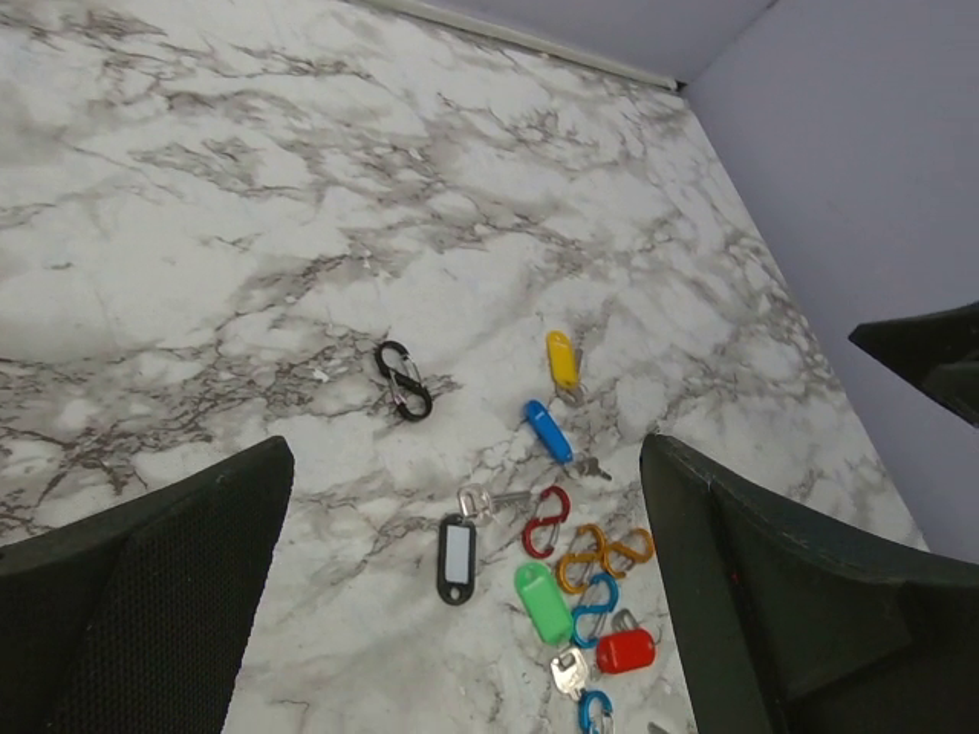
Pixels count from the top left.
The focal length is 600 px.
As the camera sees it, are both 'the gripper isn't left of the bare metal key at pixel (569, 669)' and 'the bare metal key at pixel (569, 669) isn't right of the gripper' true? No.
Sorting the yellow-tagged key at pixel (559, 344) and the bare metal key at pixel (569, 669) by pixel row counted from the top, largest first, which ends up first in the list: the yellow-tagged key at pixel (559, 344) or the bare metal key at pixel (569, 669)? The bare metal key.
